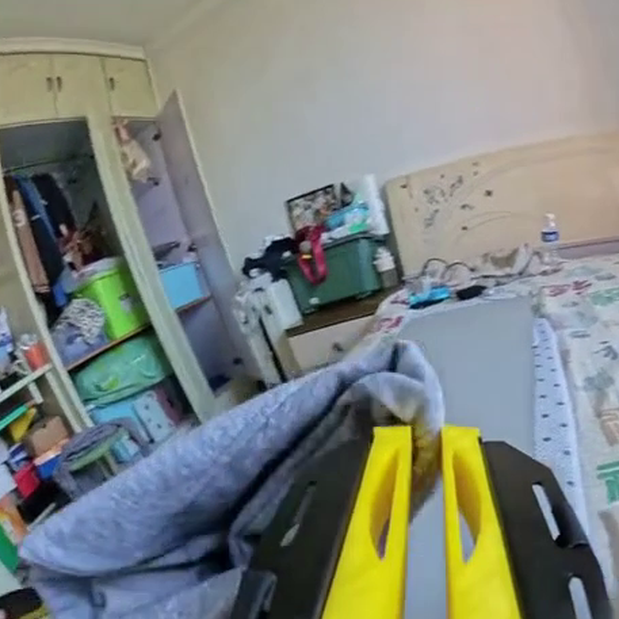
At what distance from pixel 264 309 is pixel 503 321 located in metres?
1.61

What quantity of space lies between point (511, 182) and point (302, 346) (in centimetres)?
161.8

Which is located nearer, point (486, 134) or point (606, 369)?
point (606, 369)

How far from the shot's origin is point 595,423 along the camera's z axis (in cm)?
45.6

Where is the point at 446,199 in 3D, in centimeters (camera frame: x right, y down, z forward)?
(81.4, -73.3, 237.8)

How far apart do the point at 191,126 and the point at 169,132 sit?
0.25 metres

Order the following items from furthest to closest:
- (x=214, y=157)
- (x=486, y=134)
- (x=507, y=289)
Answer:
(x=214, y=157)
(x=486, y=134)
(x=507, y=289)

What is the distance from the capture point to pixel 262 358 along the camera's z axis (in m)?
2.58

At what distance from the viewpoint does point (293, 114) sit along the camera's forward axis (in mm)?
2770

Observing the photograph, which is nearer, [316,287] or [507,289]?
[507,289]

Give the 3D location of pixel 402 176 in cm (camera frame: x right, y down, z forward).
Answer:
(55.8, -89.4, 251.1)

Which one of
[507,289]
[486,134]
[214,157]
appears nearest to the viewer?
[507,289]

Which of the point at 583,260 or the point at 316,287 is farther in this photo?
the point at 316,287

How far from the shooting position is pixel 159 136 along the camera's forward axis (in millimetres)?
3338

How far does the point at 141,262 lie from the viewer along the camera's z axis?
2754 mm

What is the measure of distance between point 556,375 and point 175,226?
133.21 inches

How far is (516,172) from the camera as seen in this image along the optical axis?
2.16 meters

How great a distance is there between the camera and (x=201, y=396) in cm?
285.6

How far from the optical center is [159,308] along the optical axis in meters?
2.77

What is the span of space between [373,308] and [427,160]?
1100mm

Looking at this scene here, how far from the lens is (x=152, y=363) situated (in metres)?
2.74

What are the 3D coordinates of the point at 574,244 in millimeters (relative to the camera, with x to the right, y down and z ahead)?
(1553, -508, 2023)

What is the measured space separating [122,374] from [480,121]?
9.210 ft
